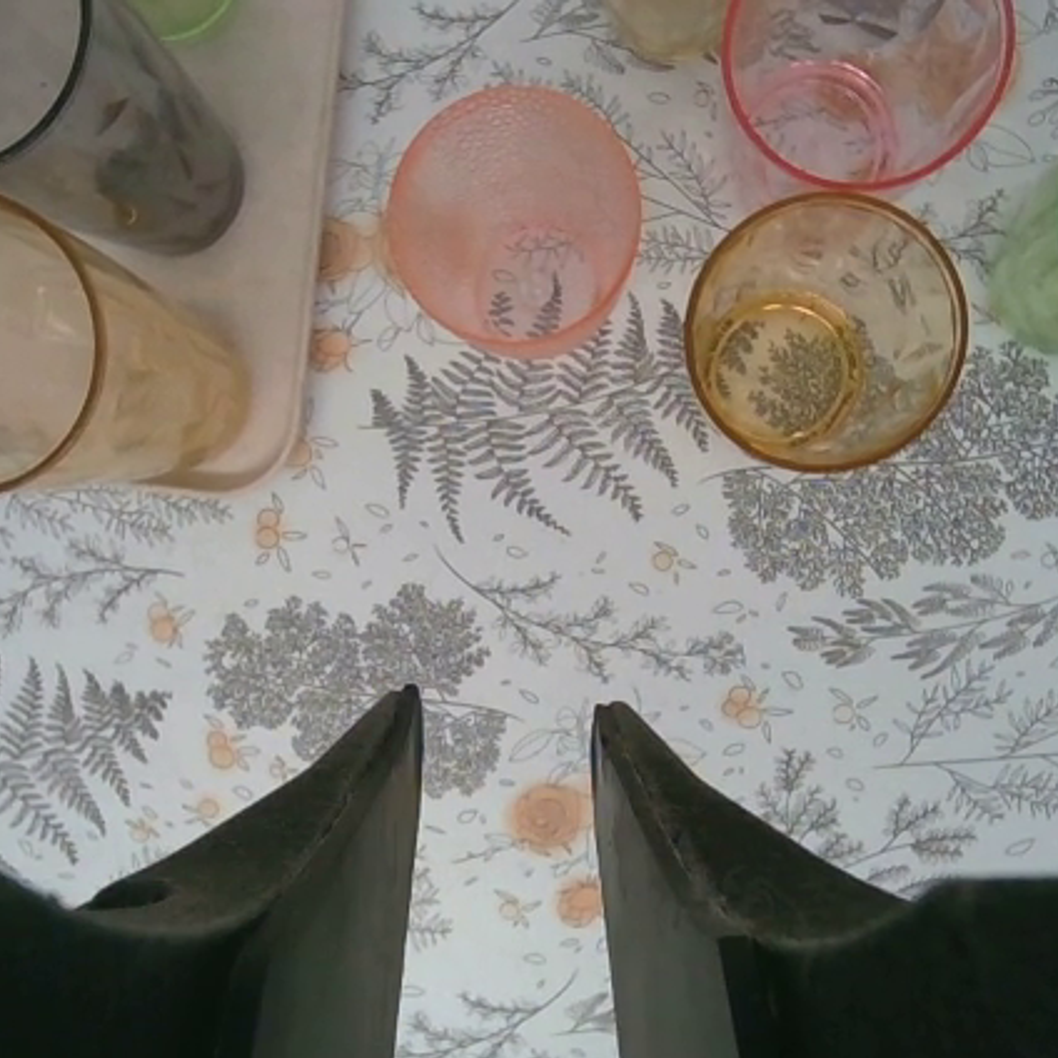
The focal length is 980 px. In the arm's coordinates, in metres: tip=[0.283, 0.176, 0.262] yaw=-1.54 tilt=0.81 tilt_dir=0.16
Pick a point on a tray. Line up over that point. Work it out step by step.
Tray: at (270, 68)
Where the gripper would land: (596, 604)
Gap right in the picture: about -0.131 m
Gap up in the picture: about 0.214 m
Picture right, in the arm's axes = (cos(yaw), sin(yaw)) = (cos(-1.54), sin(-1.54)) = (0.031, -1.000)
Picture up, in the arm's axes = (-sin(yaw), cos(yaw)) = (1.000, 0.031)
Move = gap right * picture right + gap up * picture up = -0.131 * (0.031, -1.000) + 0.214 * (1.000, 0.031) = (0.210, 0.138) m
Target = tip + move = (0.283, 0.176) + (0.210, 0.138) = (0.493, 0.314) m
Distance to move = sqrt(0.210^2 + 0.138^2) = 0.251 m
Lined up before moving (within 0.02 m)? 0.251 >= 0.02, so no
